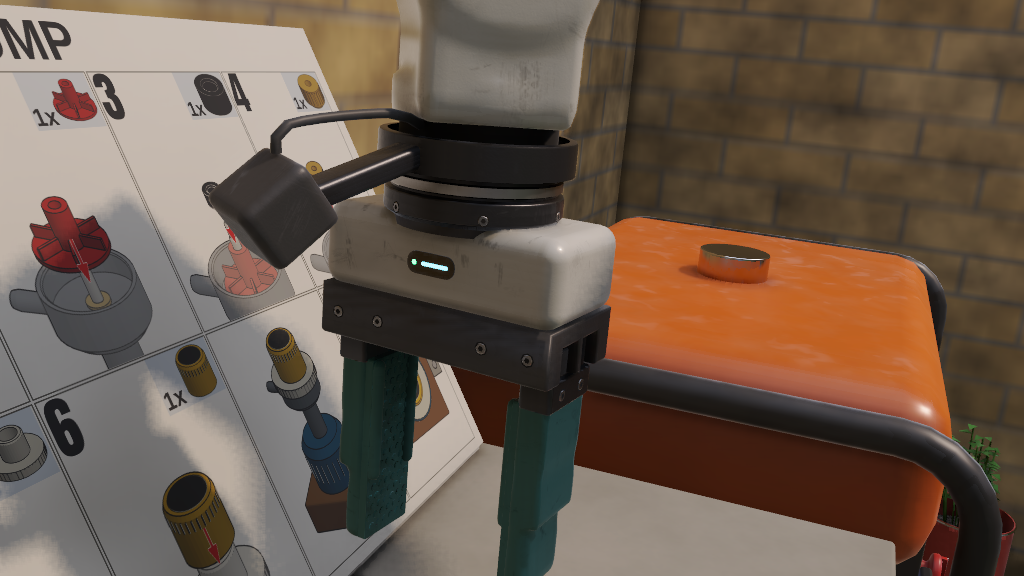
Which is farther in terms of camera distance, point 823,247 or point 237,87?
point 823,247

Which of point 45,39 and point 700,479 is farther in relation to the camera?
point 700,479

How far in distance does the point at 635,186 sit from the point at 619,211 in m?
0.07

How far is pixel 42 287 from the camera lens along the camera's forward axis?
375 mm

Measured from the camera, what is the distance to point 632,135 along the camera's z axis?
208.8cm

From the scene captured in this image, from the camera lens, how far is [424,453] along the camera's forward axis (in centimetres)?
57.7

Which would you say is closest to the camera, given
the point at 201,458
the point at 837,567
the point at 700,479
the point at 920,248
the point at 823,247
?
the point at 201,458

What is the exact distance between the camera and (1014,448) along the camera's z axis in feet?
6.35

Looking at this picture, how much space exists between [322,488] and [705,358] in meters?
0.33

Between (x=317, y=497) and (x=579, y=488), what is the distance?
19.1cm

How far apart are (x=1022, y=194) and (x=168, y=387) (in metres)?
1.83

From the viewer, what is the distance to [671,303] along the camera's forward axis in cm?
83.5

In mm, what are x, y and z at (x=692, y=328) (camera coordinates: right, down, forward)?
(144, 32, 764)

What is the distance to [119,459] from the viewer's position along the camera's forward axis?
37.8 centimetres

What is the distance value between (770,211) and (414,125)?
1.80 metres

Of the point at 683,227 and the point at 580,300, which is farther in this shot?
the point at 683,227

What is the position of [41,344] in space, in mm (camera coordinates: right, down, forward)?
(-180, 22, 365)

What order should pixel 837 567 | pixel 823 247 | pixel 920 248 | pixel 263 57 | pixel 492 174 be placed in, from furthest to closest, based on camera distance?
pixel 920 248 → pixel 823 247 → pixel 263 57 → pixel 837 567 → pixel 492 174

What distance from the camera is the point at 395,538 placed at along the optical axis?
0.53 metres

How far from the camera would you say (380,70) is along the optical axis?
1.04 m

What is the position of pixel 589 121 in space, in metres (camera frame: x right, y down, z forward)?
(0.148, -0.317, 1.817)

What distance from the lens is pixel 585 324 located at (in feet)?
1.08

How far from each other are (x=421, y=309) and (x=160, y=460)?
0.483 ft
